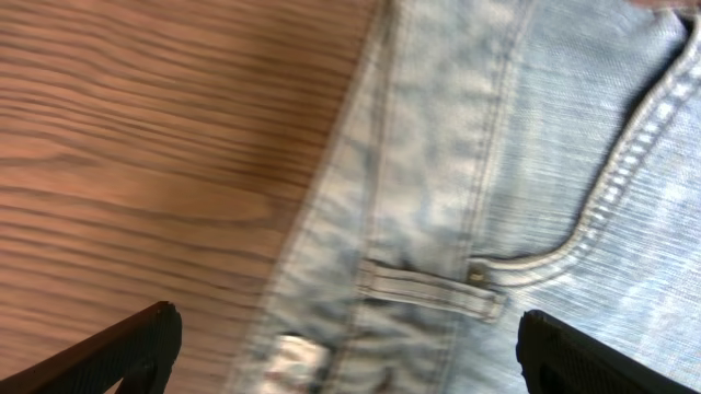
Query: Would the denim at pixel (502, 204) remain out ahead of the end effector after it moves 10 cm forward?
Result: no
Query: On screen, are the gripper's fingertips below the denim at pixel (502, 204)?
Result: yes
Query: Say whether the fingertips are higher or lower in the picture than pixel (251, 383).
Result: higher
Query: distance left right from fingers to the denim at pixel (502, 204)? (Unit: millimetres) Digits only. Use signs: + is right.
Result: 59
